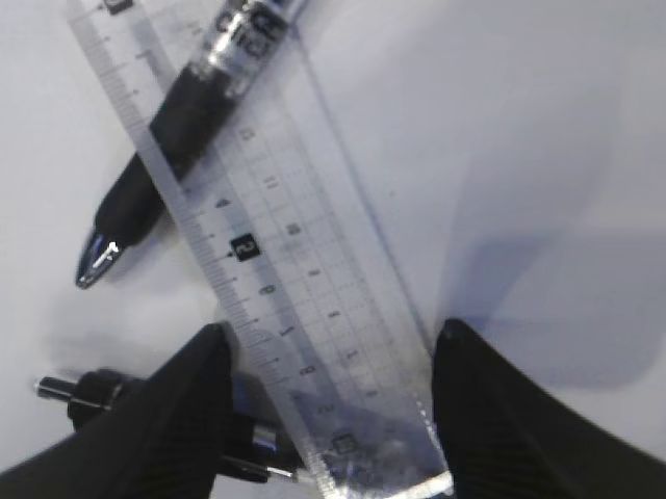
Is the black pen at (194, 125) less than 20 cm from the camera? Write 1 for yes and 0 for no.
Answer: 1
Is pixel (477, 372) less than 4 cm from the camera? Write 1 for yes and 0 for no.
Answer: 0
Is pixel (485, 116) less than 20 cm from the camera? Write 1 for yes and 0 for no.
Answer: 1
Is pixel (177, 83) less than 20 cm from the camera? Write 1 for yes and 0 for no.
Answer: 1
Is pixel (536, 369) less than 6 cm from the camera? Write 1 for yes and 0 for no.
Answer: 0
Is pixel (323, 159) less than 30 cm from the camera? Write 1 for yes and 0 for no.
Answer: 1
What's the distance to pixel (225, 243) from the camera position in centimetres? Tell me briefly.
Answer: The range from the camera to pixel (225, 243) is 11.7 cm.
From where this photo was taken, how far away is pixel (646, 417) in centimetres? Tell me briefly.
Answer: From the viewpoint of this photo, pixel (646, 417) is 12.6 cm away.
